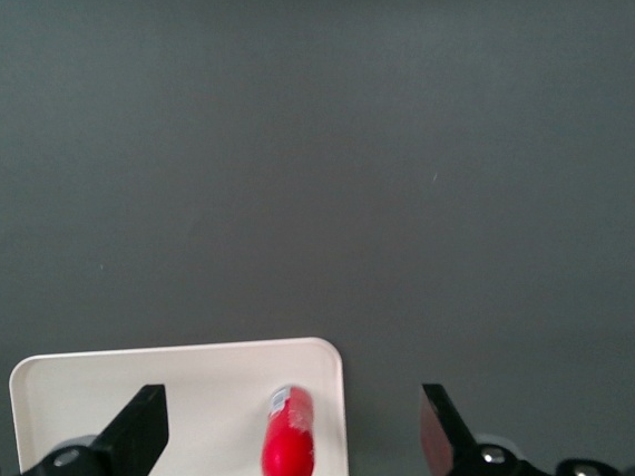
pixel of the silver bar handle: No silver bar handle in view.
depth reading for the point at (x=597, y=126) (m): 0.488
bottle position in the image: (x=289, y=457)
